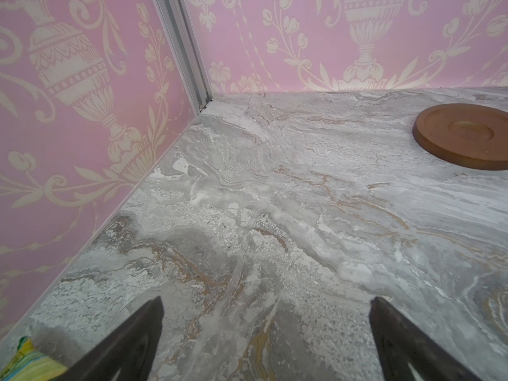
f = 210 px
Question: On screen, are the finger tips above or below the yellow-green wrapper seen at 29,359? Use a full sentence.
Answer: The finger tips appear above the yellow-green wrapper seen at 29,359 in the image.

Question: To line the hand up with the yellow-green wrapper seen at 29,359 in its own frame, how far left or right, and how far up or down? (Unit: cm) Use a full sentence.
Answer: In the end effector's frame, pointing the fingers straight at the yellow-green wrapper seen at 29,359 calls for a shift of 14.8 cm to the left and 6.2 cm down.

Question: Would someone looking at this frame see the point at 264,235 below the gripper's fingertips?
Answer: No.

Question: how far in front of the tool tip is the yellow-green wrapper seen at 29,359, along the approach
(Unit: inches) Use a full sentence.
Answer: For the fingertips to be even with the yellow-green wrapper seen at 29,359, the arm must advance 0.5 in.

